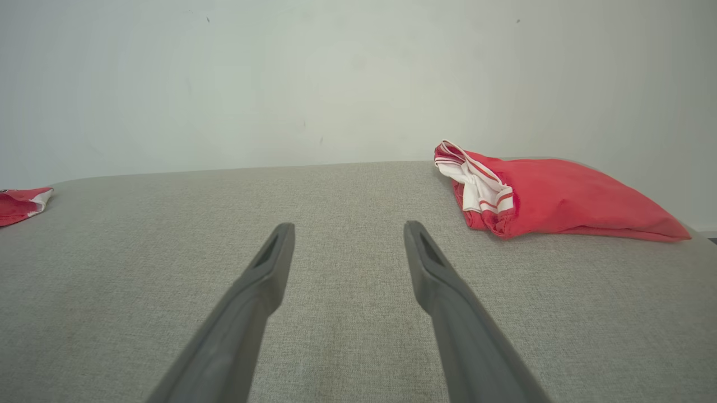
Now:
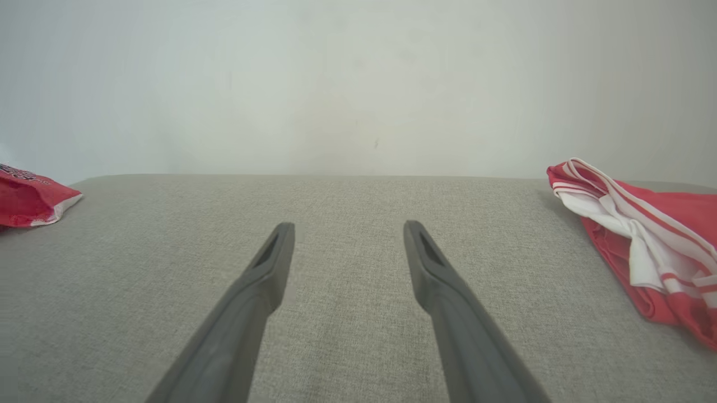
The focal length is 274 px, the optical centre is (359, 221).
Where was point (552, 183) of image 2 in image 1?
[435, 158]
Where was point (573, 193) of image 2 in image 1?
[446, 164]
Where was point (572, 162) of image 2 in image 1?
[444, 143]
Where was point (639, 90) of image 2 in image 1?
[514, 90]
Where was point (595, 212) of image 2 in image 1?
[457, 174]
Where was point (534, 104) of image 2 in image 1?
[439, 104]
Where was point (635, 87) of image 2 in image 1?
[510, 88]
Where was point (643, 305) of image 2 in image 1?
[470, 221]
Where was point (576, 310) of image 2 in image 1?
[431, 227]
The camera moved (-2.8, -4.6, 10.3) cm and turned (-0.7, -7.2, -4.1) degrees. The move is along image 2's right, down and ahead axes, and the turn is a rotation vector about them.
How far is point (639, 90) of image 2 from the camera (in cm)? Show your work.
In image 1: (514, 90)
Lens distortion: too large to triangulate
Estimated depth ≈ 38.2 cm
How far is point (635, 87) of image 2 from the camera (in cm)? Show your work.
In image 1: (510, 88)
Lens distortion: too large to triangulate
Estimated depth ≈ 38.2 cm
